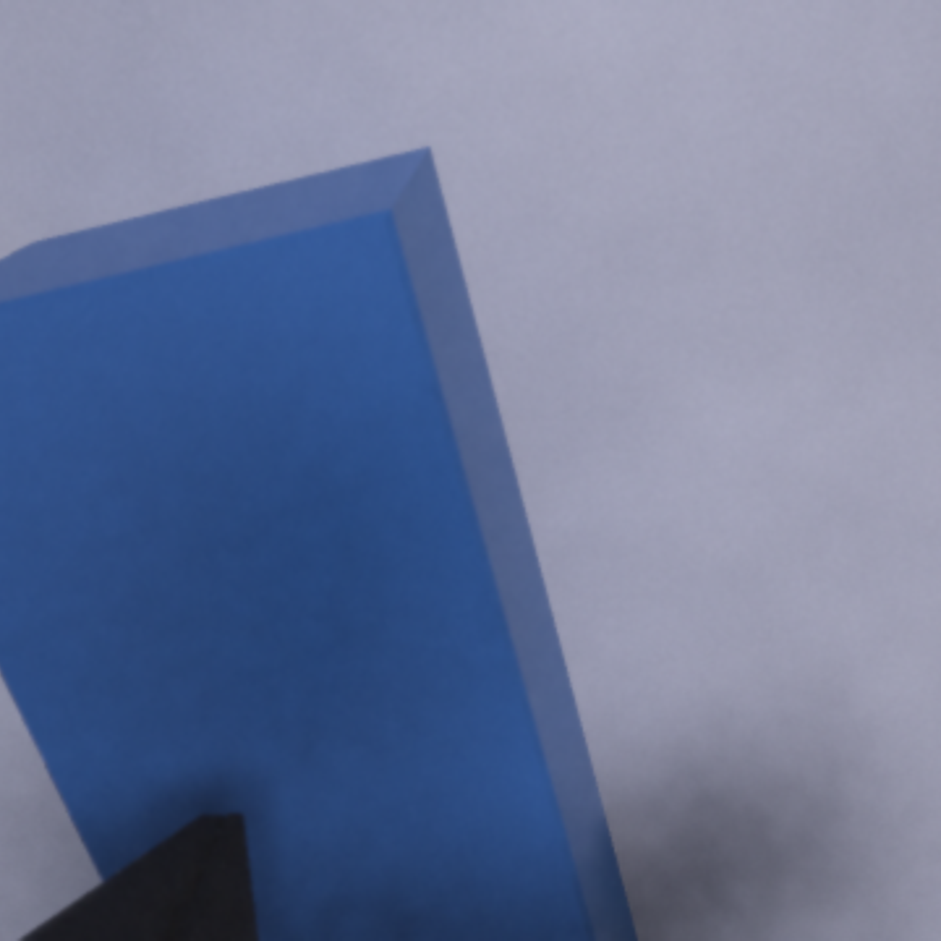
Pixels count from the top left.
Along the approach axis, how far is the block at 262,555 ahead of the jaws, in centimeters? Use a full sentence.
Measured along the approach axis, the fingertips are short of the block at 262,555 by 1.9 centimeters.
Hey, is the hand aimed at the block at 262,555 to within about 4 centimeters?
no
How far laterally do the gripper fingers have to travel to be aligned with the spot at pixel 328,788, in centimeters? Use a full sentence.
Lining my fingers up with the spot at pixel 328,788 takes a sideways move of 3.9 centimeters left.
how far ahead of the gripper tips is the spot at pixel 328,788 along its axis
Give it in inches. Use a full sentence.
The axial distance from the jaws to the spot at pixel 328,788 is 0.8 inches.
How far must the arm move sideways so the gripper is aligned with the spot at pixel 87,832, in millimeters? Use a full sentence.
Measured sideways from the fingers, the position of the spot at pixel 87,832 is 71 millimeters left.
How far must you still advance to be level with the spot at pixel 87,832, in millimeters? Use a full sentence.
The approach-axis offset between the TCP and the spot at pixel 87,832 is 19 millimeters.
